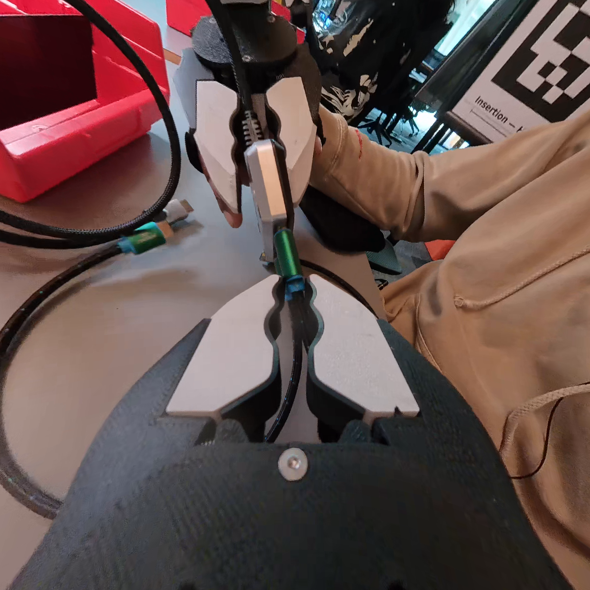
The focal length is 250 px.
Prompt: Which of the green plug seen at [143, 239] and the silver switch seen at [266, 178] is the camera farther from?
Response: the green plug

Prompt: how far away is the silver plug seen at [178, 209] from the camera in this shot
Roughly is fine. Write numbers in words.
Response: twenty-four centimetres

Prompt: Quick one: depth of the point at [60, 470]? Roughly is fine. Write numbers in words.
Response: thirteen centimetres

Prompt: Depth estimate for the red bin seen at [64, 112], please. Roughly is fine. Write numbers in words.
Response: twenty-six centimetres

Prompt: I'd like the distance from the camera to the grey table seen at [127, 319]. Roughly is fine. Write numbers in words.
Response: nineteen centimetres

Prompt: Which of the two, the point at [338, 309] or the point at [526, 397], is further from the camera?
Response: the point at [526, 397]

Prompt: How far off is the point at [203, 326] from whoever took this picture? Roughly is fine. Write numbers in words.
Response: nine centimetres

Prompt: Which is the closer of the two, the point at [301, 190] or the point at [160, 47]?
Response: the point at [301, 190]

